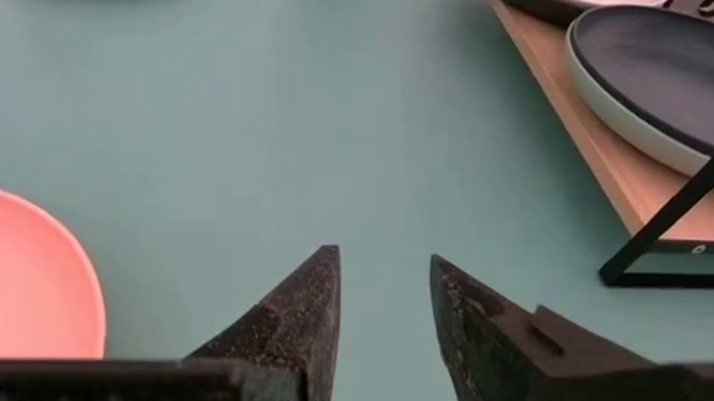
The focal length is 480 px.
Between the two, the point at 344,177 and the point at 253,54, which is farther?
the point at 253,54

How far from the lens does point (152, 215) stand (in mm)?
256

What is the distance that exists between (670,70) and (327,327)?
393 mm

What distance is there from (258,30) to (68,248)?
0.834 feet

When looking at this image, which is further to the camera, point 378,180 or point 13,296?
point 378,180

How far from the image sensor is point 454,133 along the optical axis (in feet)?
1.179

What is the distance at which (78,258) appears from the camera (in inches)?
8.05

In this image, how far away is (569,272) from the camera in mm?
296

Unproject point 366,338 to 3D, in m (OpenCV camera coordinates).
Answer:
(0.004, 0.069, 0.239)

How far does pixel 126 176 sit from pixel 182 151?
3.7cm

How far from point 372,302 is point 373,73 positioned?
206 millimetres

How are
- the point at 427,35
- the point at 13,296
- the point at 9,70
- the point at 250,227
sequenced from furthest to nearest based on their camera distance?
the point at 427,35
the point at 9,70
the point at 250,227
the point at 13,296

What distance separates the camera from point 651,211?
27.5cm

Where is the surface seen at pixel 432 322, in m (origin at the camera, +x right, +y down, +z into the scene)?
(0.039, 0.064, 0.253)

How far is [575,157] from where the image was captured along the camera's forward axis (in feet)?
1.221

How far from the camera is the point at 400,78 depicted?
39.1cm

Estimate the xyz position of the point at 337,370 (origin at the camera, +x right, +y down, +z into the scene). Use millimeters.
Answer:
(-10, 80, 226)

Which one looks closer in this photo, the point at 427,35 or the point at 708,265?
the point at 708,265

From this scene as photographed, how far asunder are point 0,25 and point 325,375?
39.1 centimetres

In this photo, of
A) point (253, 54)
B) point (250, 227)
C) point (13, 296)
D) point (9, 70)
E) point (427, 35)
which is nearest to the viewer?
point (13, 296)

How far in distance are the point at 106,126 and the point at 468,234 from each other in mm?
238

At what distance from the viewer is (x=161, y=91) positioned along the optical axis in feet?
1.051

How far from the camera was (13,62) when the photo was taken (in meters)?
0.308
